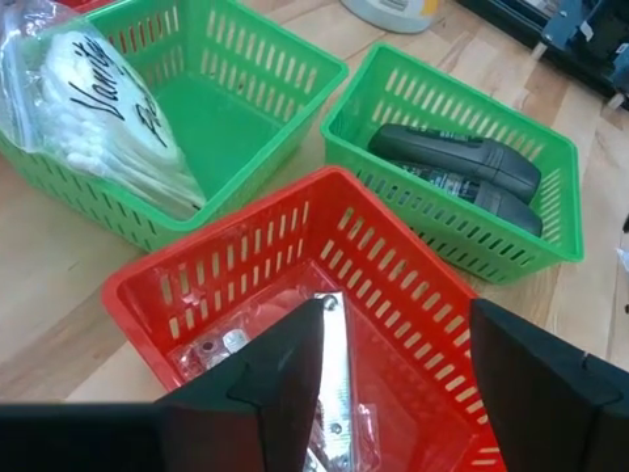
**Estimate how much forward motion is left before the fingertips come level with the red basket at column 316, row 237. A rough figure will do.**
Approximately 11 cm.

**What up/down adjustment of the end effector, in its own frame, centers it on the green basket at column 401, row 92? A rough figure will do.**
Up: 5 cm.

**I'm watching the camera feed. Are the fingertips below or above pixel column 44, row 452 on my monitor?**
Above.

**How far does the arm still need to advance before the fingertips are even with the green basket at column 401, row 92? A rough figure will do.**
Approximately 21 cm.

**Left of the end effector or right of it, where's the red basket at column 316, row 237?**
Left.

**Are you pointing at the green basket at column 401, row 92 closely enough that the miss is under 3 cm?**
Nope.

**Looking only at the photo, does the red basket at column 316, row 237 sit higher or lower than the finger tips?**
Higher.

